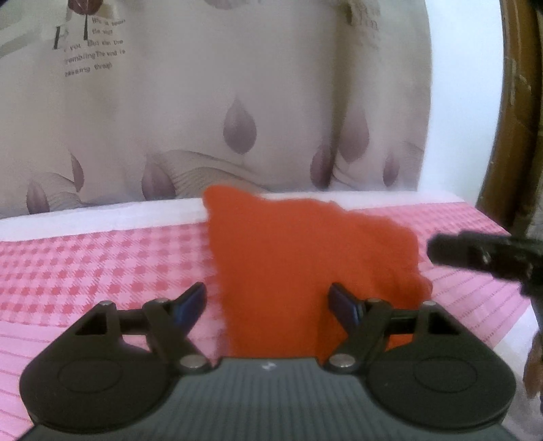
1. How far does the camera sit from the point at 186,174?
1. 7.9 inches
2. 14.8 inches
2
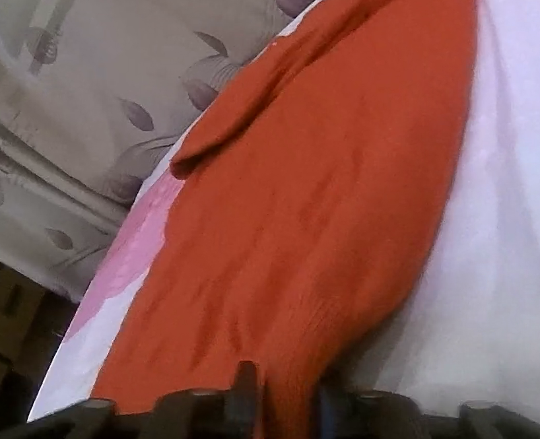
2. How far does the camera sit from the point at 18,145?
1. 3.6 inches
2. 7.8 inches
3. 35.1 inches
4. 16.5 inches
3
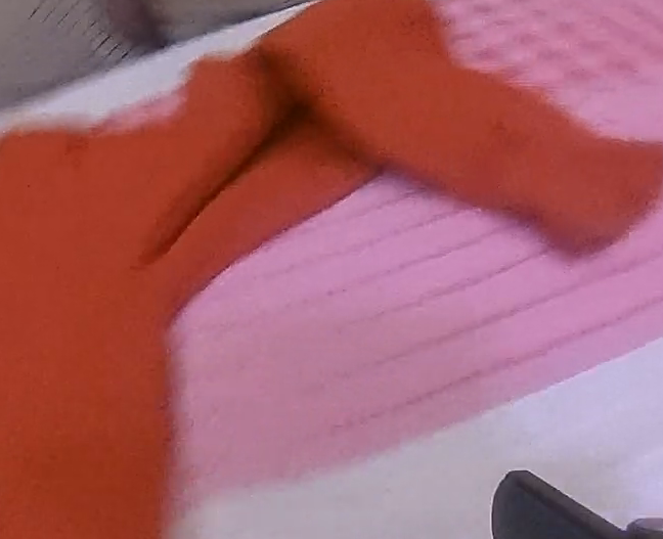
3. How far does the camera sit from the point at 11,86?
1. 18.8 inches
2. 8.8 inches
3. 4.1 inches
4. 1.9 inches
1
